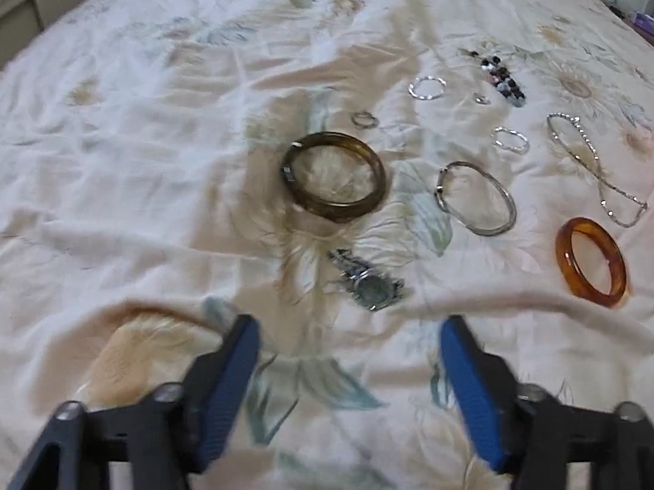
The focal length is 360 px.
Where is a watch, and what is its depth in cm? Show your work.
Position in the image: (371, 287)
Endpoints: (353, 296), (371, 263)
Span in pixels = sqrt((371 - 353)^2 + (296 - 263)^2) = 38 px
Physical span: about 2.4 cm
Depth = focal length * physical span / span in pixels = 360 * 2.4 / 38 = 22.7 cm
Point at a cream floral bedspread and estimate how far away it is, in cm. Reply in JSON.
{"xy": [77, 237], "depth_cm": 20.0}
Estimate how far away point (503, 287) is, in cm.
20.6
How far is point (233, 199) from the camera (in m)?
0.219
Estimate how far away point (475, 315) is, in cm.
20.4
